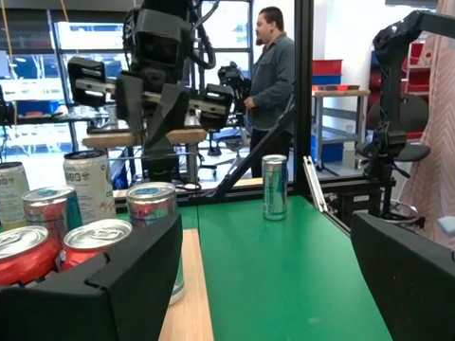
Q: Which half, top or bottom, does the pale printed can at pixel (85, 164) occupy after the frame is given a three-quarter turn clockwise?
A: bottom
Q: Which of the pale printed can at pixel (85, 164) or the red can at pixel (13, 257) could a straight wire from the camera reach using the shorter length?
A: the red can
